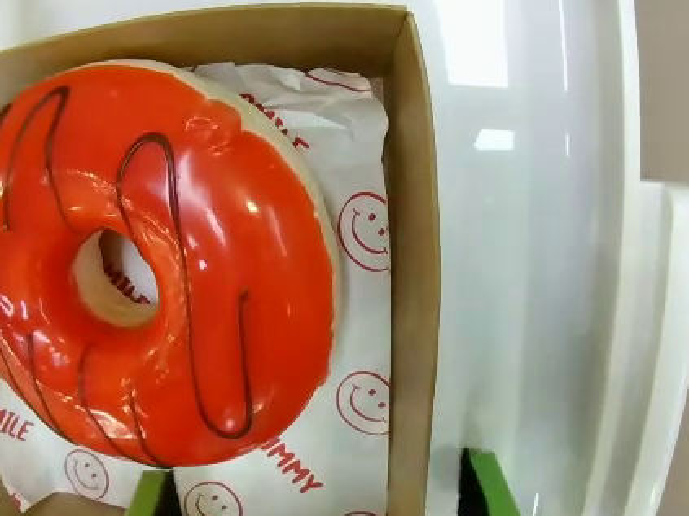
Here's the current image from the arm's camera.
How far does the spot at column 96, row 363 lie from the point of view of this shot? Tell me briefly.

Maybe 11.7 centimetres.

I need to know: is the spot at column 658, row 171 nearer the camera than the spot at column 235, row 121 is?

No

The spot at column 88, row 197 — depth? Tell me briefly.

Roughly 10.4 centimetres from the viewpoint.

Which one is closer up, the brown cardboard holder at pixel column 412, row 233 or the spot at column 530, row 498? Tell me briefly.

It's the brown cardboard holder at pixel column 412, row 233.

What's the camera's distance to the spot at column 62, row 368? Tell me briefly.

Close to 11.6 centimetres.

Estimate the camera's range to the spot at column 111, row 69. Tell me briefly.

10.5 centimetres.

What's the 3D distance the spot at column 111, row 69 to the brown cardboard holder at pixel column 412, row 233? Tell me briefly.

Roughly 6.7 centimetres in a straight line.

